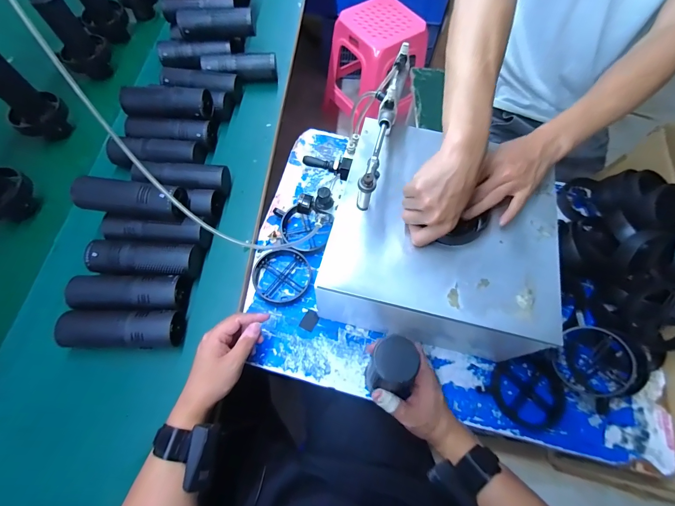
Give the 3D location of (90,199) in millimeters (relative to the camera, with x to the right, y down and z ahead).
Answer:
(-386, -83, 515)

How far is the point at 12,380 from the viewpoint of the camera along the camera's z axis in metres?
0.483

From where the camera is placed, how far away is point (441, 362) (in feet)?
1.739

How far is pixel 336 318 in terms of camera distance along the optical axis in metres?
0.553

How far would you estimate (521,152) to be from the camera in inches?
17.58

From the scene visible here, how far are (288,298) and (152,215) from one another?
0.258 meters

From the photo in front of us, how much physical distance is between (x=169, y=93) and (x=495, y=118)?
26.28 inches

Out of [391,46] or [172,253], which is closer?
[172,253]

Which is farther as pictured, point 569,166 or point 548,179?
point 569,166

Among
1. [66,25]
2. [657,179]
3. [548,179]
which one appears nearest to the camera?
[548,179]

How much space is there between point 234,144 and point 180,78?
193 mm

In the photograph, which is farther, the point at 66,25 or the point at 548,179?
the point at 66,25

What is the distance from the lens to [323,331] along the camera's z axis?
54.6cm

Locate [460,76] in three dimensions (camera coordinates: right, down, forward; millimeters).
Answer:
(144, -207, 385)

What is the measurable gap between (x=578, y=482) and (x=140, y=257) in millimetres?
1445

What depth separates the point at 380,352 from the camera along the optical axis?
1.266 feet

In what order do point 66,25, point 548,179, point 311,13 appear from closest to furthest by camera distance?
point 548,179, point 66,25, point 311,13

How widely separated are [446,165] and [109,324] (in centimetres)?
50.6

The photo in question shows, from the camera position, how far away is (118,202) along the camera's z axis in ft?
1.687

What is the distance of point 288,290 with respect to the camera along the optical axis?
57.2 centimetres

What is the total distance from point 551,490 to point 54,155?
5.716 ft

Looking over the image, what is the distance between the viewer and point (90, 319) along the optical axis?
1.567 feet

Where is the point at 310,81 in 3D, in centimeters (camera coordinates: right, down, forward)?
(-14.7, -94.5, 181.3)
